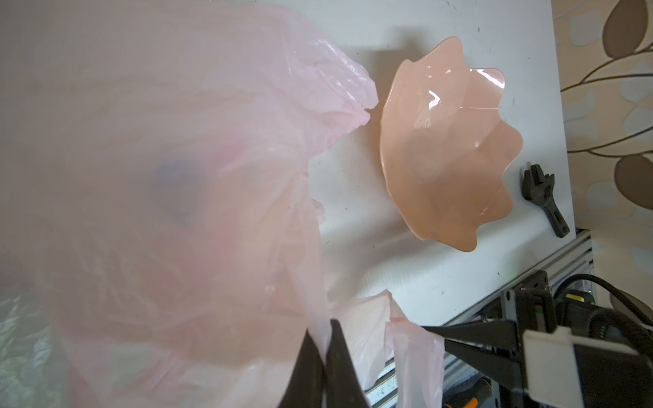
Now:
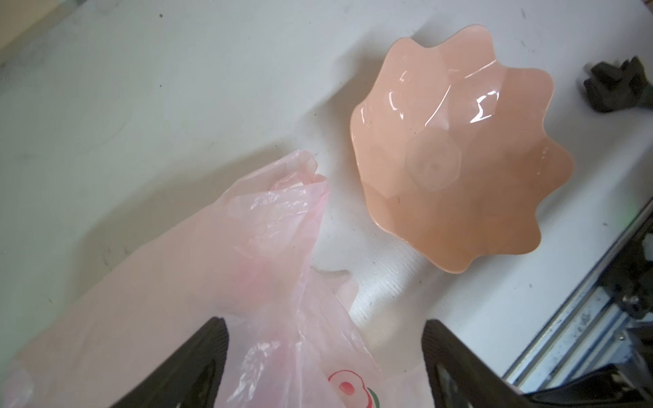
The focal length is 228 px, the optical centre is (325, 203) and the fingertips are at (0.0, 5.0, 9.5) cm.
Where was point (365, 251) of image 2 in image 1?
[343, 196]
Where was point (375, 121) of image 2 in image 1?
[404, 90]
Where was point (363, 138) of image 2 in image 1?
[394, 94]
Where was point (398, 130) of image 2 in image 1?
[413, 113]
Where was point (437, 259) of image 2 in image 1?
[407, 218]
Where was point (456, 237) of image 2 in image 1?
[420, 218]
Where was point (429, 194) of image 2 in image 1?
[411, 179]
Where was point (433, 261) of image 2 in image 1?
[406, 221]
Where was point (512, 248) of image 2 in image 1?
[455, 244]
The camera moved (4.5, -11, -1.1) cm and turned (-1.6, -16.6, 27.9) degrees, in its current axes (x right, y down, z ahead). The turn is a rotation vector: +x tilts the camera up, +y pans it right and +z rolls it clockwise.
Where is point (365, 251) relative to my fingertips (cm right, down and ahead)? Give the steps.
In image 1: (343, 196)
Lens distortion: small
Without the rotation = (343, 196) rotated by (1.6, 16.6, -27.9) degrees = (403, 164)
Shift in y = 164 - 251 = -87 px
Pixels from centre = 164 - 203 = -39 px
Depth = (focal length * move down - pixels from centre * move ahead) / shift = (228 * (-11) - (-39) * (-1.1)) / (-87) = (-2508 - 42.9) / (-87) = -2550.9 / (-87) = 29.3 cm
Right of the camera: about 5.1 cm
Down from the camera: about 5.8 cm
From the fingertips = (right, down, depth) - fingertips = (5.1, 5.8, 29.3) - (0.0, 5.0, 9.5) = (5.1, 0.8, 19.8) cm
Would closing now pinch that exact spot? no
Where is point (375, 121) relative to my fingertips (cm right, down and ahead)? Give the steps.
In image 1: (404, 90)
Lens distortion: small
Without the rotation = (404, 90) rotated by (1.6, 16.6, -27.9) degrees = (410, 24)
Shift in y = 24 - 121 = -97 px
Pixels from centre = 24 - 203 = -179 px
Depth = (focal length * move down - pixels from centre * move ahead) / shift = (228 * (-11) - (-179) * (-1.1)) / (-97) = (-2508 - 196.9) / (-97) = -2704.9 / (-97) = 27.9 cm
Right of the camera: about 6.1 cm
Down from the camera: about -9.4 cm
From the fingertips = (right, down, depth) - fingertips = (6.1, -9.4, 27.9) - (0.0, 5.0, 9.5) = (6.1, -14.4, 18.4) cm
Would closing now pinch that exact spot? no
